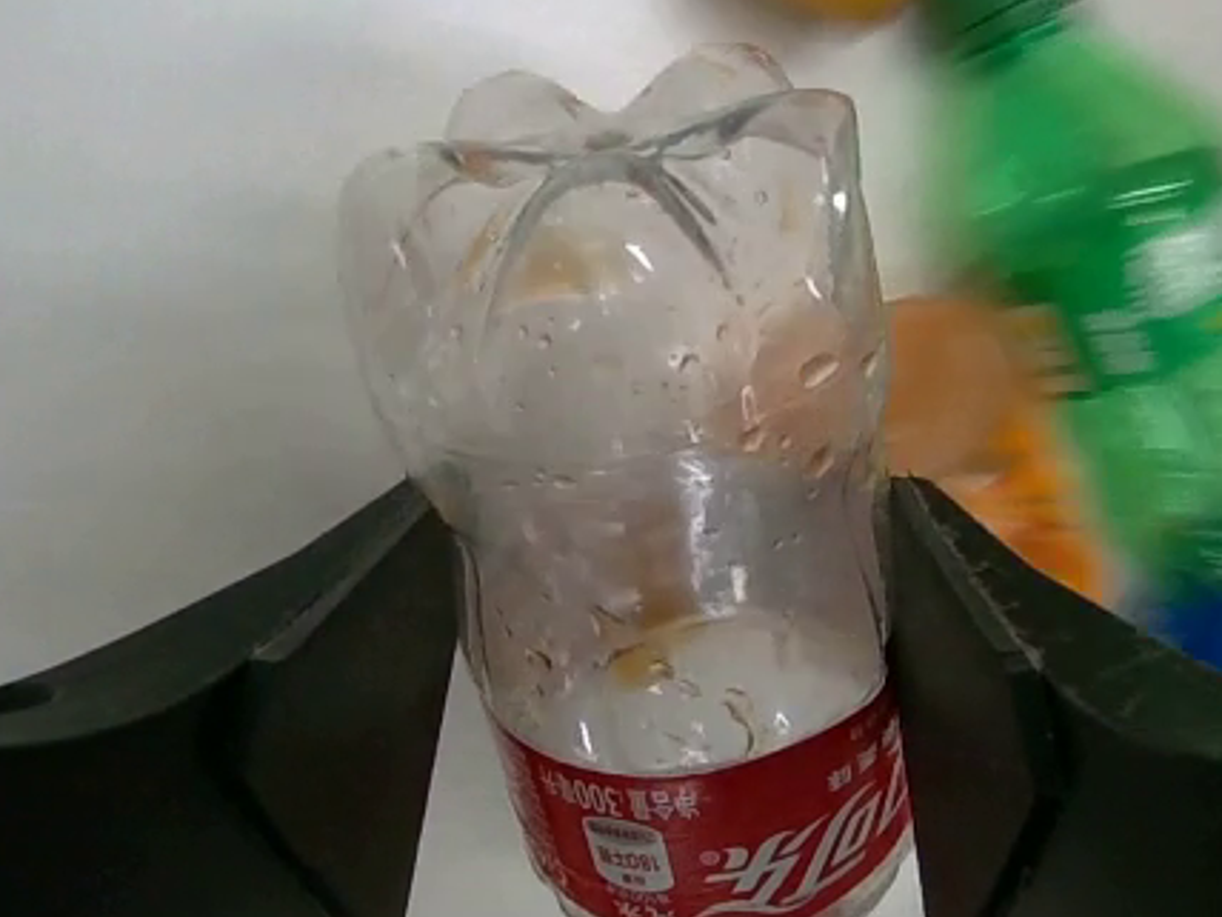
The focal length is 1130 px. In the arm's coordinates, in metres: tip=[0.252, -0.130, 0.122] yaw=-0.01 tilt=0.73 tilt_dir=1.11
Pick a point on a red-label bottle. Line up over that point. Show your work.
Red-label bottle: at (666, 621)
Spot straight below the gripper: (674, 499)
Error right in the image: about -0.009 m
Error up in the image: about -0.004 m
Image right, in the arm's axes = (cos(yaw), sin(yaw)) = (cos(-0.01), sin(-0.01)) = (1.000, -0.010)
Image up, in the arm's axes = (-sin(yaw), cos(yaw)) = (0.010, 1.000)
Move = error right * image right + error up * image up = -0.009 * (1.000, -0.010) + (-0.004) * (0.010, 1.000) = (-0.009, -0.004) m
Goal = tip + move = (0.252, -0.130) + (-0.009, -0.004) = (0.243, -0.134) m
Length of the move = sqrt((-0.009)^2 + (-0.004)^2) = 0.010 m
Lined up before moving (within 0.02 m)? 0.010 < 0.02, so yes
